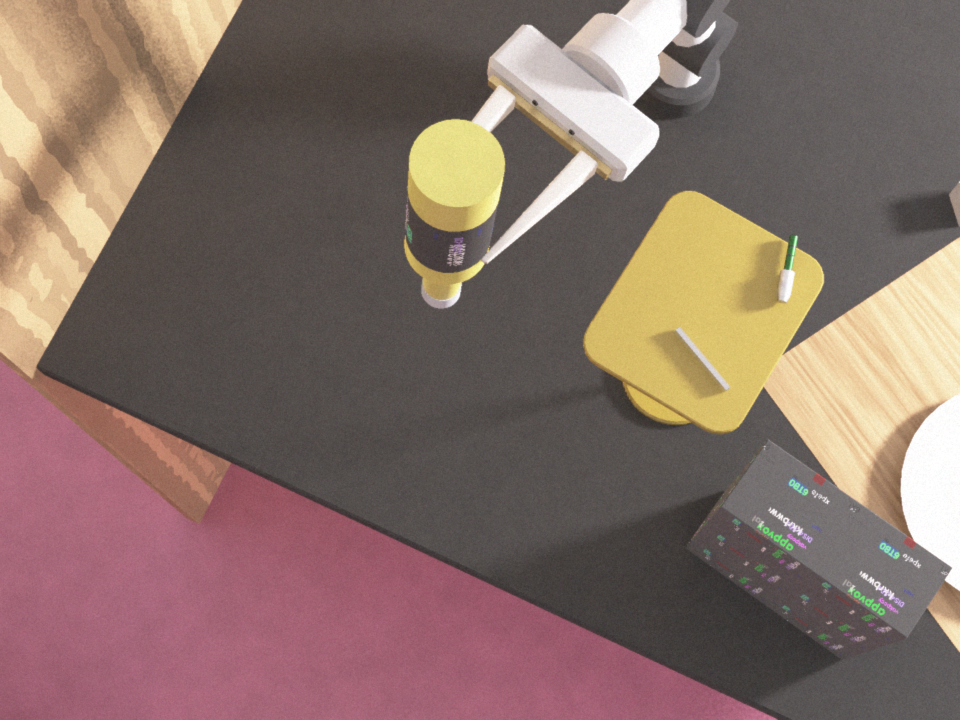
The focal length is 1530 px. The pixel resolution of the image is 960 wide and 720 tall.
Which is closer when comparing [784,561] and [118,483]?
[784,561]

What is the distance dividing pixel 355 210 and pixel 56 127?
0.967 feet

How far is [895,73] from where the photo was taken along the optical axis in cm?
141.0

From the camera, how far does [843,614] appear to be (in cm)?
113.3

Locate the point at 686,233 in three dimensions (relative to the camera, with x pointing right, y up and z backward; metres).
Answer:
(0.157, 0.096, -1.168)

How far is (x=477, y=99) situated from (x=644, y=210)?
18.5 cm

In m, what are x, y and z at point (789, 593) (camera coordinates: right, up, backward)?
(0.240, -0.181, -1.189)

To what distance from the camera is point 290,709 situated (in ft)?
6.74

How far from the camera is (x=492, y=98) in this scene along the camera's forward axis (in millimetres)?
1092

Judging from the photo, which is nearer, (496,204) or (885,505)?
(496,204)

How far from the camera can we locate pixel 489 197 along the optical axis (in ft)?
3.14

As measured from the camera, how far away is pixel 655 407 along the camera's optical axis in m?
1.32

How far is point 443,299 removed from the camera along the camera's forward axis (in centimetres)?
115.7

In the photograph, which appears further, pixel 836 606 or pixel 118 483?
pixel 118 483

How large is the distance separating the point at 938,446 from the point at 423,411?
44.1 cm

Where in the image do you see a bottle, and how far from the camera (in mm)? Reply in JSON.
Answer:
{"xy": [451, 205], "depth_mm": 950}

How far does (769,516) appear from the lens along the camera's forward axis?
1096 millimetres

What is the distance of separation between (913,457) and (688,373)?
277mm
